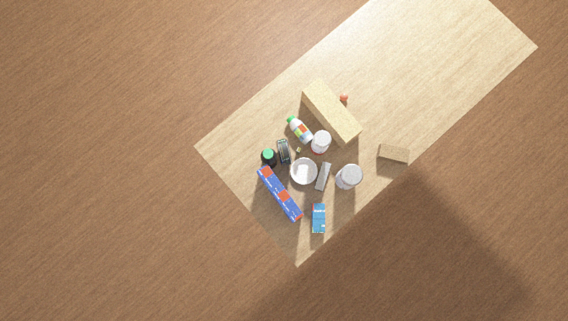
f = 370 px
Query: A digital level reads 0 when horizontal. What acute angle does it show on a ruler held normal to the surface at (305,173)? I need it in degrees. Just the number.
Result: 90
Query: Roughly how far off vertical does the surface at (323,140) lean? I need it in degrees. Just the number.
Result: 90
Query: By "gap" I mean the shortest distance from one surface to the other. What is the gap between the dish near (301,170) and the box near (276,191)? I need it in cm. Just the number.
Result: 4.7
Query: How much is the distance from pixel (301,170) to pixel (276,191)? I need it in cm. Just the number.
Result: 17.2
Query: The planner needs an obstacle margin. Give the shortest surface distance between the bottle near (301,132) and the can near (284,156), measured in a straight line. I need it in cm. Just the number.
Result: 3.7
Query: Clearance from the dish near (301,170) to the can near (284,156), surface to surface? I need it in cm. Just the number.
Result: 0.7
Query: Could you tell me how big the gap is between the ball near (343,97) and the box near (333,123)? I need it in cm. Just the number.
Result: 2.9
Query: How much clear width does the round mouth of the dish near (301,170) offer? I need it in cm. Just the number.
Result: 8.2
